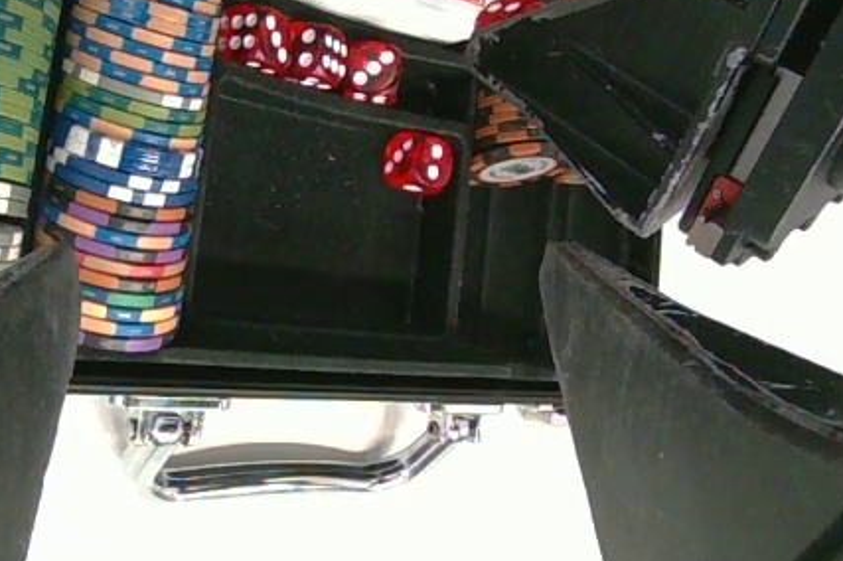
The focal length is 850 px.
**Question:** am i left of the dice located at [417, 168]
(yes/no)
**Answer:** Yes.

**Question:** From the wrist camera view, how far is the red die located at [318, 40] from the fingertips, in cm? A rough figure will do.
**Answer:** Roughly 12 centimetres.

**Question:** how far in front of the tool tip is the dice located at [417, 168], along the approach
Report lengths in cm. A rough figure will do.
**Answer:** Roughly 10 centimetres.

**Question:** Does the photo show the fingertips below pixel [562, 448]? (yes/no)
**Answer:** No.

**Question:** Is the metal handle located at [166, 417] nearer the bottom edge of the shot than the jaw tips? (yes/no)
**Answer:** Yes.

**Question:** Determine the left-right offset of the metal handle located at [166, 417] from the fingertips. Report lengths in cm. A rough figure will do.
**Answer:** 4 centimetres to the left.

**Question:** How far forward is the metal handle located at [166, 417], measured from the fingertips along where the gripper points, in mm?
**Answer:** Roughly 9 millimetres.

